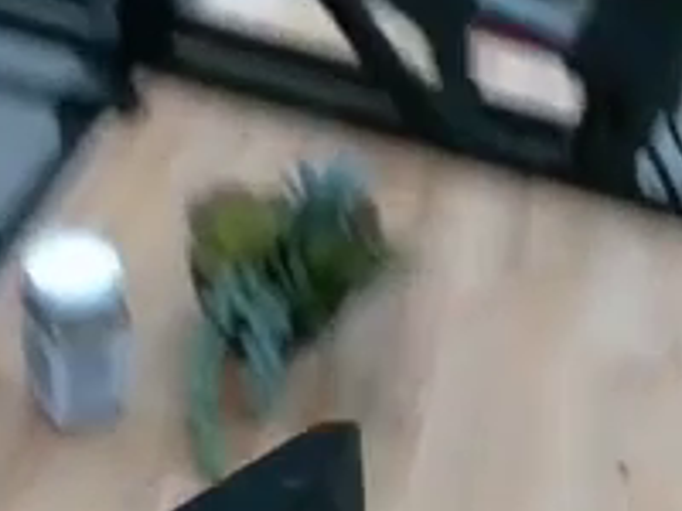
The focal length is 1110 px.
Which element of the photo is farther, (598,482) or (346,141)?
(346,141)

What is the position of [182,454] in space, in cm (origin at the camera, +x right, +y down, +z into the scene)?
(-8.5, 11.2, 64.1)

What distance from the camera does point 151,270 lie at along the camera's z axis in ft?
2.437

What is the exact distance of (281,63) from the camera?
0.908 metres

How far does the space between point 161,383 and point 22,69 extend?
5.008 feet

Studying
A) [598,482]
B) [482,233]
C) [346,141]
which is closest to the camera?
[598,482]

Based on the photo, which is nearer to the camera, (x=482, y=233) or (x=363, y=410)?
(x=363, y=410)

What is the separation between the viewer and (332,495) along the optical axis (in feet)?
0.302

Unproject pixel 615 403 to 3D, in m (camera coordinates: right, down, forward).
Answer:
(0.181, 0.098, 0.708)

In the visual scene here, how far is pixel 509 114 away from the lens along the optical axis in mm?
900

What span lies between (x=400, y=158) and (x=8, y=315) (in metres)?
0.313

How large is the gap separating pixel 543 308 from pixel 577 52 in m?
0.194

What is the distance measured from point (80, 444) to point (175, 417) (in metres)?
0.053

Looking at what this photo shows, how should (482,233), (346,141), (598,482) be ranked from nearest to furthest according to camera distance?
(598,482), (482,233), (346,141)

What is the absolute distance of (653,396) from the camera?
0.718 m

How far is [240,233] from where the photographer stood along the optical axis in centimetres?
66.3

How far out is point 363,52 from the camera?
833 millimetres

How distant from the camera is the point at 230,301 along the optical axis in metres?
0.648

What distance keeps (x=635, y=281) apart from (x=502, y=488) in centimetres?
23.0

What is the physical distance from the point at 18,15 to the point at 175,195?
21.6 centimetres

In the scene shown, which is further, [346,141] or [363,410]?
[346,141]

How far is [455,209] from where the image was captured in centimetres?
83.1

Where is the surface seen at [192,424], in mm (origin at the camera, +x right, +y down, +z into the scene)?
(-81, 97, 655)
